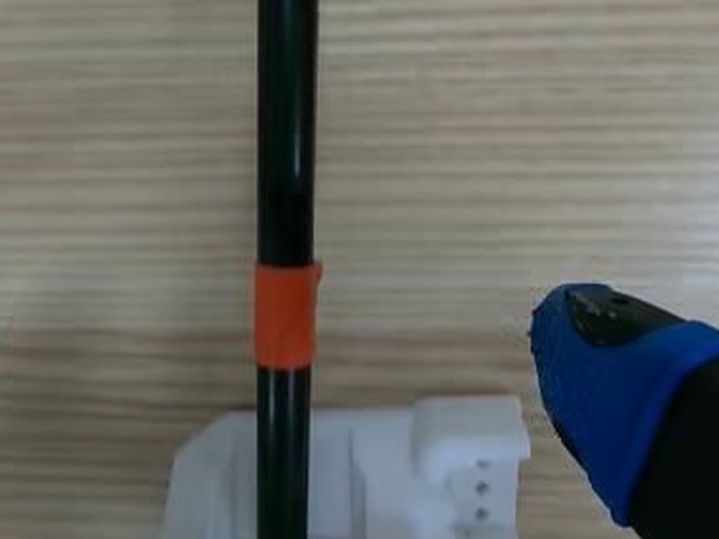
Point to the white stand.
(356, 532)
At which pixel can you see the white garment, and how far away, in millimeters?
This photo doesn't show any white garment.
